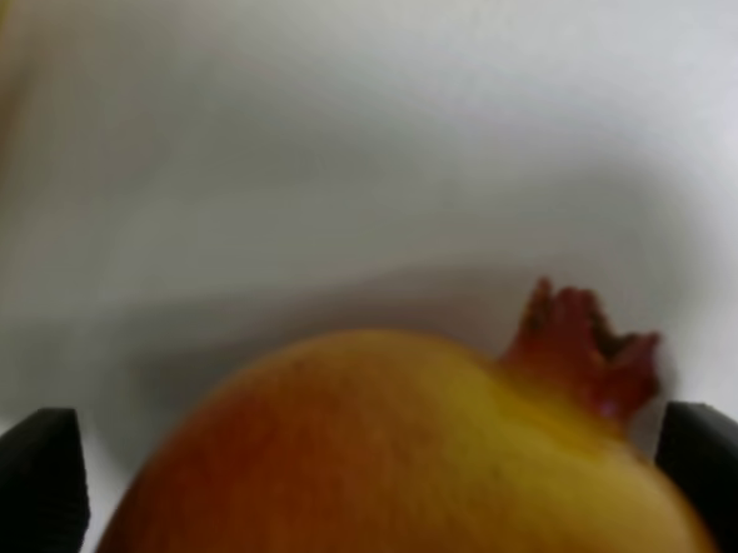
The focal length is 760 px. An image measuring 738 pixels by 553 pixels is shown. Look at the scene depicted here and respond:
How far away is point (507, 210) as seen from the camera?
11.5 cm

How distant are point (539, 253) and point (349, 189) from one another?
0.101 ft

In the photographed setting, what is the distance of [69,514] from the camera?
10.6cm

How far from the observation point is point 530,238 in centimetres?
11.7

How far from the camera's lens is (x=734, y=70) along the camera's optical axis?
106mm

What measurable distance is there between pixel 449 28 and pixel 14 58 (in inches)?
2.44

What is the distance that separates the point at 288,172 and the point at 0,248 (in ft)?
0.16

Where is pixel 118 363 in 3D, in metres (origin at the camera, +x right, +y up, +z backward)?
(-0.042, -0.015, -0.128)

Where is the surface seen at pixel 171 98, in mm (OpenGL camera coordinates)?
(-29, 26, -110)

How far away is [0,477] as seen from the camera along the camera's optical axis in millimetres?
93

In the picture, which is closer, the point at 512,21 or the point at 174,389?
the point at 512,21

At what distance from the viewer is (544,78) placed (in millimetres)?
108

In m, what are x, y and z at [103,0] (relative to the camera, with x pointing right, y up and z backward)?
(-0.037, 0.038, -0.106)

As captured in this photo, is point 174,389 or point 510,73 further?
point 174,389

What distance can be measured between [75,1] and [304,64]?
0.107 ft

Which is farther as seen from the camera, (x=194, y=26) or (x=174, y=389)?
(x=174, y=389)

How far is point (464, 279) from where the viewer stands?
120 mm

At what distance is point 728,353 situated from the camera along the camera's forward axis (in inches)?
4.84

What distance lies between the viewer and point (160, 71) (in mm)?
109

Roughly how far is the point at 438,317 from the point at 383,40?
4.4cm

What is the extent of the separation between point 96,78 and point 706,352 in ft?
0.34
